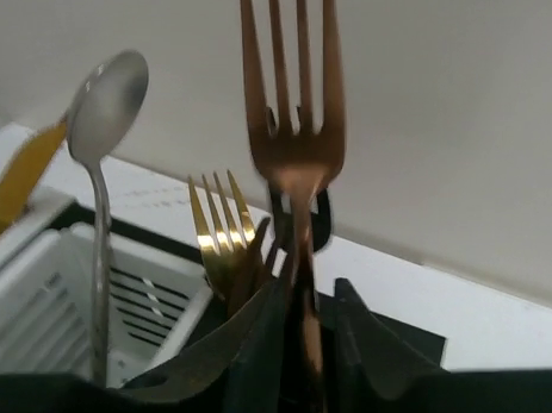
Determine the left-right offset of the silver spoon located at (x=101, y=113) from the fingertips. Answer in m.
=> 0.084 m to the left
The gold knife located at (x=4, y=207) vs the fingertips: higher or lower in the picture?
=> higher
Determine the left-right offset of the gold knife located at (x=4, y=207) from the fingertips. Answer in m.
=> 0.135 m to the left
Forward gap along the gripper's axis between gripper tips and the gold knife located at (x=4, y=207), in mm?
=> 58 mm
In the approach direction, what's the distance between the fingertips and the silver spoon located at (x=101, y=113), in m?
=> 0.076 m
